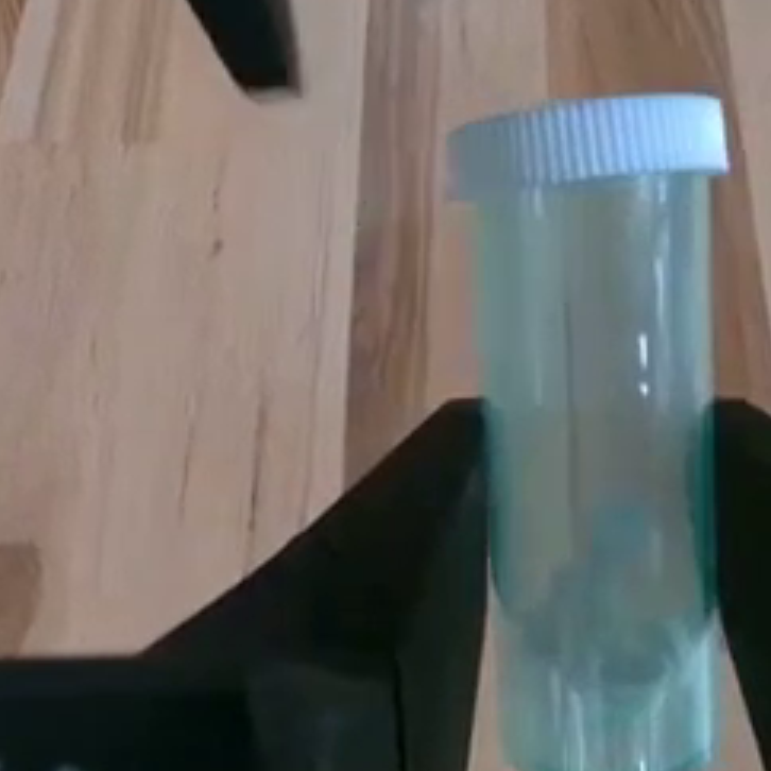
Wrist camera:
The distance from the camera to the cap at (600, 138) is 9.0 centimeters.
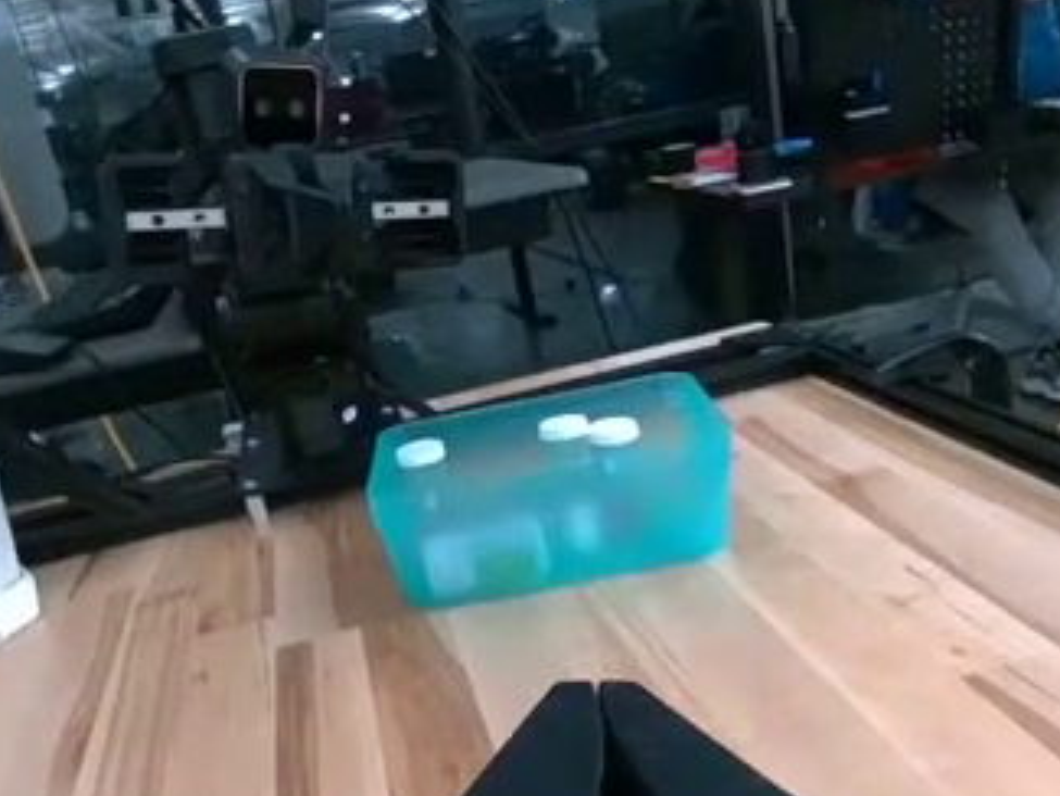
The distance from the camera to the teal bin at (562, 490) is 51.0 centimeters.
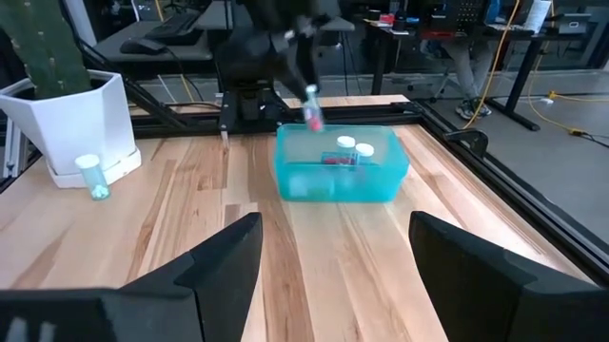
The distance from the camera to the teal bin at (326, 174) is 40.8 centimeters.
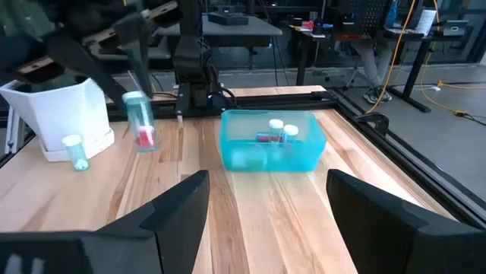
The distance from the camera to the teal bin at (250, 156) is 41.6 centimeters.
